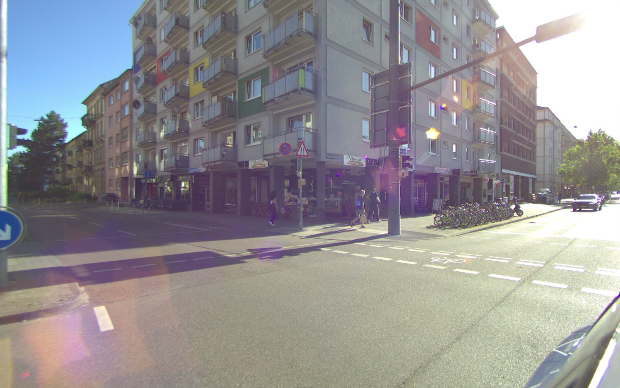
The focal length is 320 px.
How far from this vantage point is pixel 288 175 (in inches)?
880

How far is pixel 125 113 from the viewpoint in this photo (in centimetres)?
3955

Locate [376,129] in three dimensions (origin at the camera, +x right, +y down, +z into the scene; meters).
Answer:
(3.18, -2.66, 14.55)

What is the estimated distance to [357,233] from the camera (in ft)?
42.0

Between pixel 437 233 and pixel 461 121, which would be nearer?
pixel 437 233

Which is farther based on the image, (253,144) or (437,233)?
(253,144)

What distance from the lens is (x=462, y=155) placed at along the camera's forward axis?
28725 millimetres

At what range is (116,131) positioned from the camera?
141ft

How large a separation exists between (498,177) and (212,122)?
31.7m

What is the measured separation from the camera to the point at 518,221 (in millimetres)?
19662

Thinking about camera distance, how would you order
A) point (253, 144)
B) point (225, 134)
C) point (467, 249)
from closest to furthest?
1. point (467, 249)
2. point (253, 144)
3. point (225, 134)

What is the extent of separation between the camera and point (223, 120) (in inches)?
861

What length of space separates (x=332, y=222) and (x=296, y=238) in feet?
15.8

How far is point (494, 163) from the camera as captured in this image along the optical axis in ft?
104

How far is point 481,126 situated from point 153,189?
35.7m

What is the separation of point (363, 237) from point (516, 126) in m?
40.6

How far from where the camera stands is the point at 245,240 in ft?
36.6

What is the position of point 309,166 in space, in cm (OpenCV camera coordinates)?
(20, -148, 2033)

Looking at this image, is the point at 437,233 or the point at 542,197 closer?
the point at 437,233

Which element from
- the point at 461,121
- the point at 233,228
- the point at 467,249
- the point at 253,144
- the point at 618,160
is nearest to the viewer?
the point at 467,249

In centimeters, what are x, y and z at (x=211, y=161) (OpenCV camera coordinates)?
(-704, -209, 2390)

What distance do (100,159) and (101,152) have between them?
1059 millimetres

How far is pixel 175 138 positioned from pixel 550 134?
219 ft
